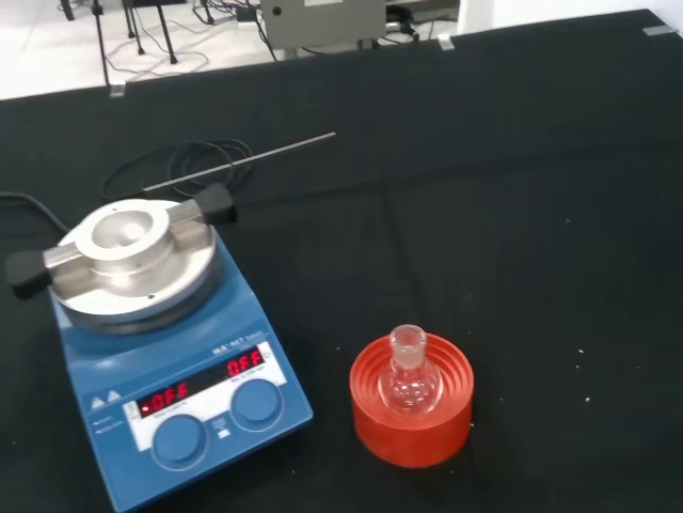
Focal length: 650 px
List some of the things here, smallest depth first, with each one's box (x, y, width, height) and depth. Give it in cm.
- red flask stand: [350, 333, 124, 135]; 47.8 cm
- clear glass round-bottom flask: [378, 325, 65, 90]; 49.1 cm
- blue hotplate stirrer: [6, 186, 307, 326]; 52.1 cm
- silver metal heating block: [44, 199, 176, 134]; 53.3 cm

